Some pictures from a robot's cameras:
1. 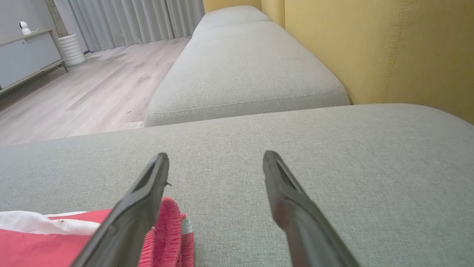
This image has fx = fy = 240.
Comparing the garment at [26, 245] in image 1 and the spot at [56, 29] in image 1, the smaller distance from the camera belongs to the garment at [26, 245] in image 1.
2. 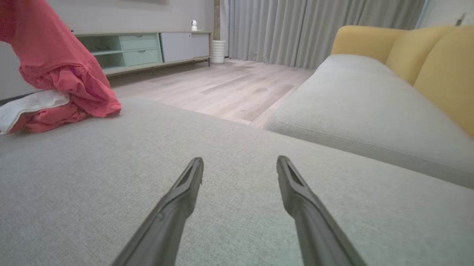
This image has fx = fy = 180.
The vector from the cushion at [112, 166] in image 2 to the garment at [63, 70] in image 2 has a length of 23 cm.
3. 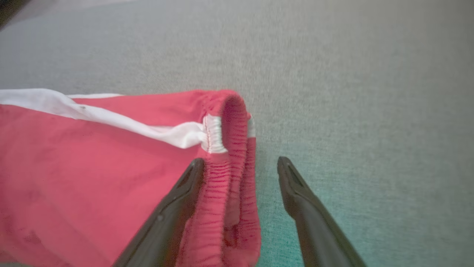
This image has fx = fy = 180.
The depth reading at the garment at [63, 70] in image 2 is 32 cm.
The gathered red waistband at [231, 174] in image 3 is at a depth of 11 cm.
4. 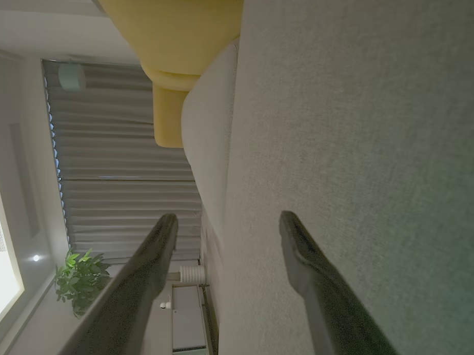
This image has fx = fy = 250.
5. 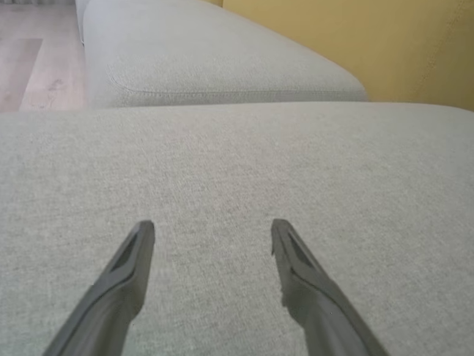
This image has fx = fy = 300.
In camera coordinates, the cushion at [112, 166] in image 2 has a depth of 24 cm.
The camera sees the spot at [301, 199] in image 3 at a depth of 8 cm.
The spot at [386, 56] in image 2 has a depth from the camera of 198 cm.
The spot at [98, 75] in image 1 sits 232 cm from the camera.
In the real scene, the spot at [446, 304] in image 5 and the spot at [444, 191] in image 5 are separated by 12 cm, point to point.
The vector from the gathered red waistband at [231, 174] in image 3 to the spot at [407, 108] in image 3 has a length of 16 cm.
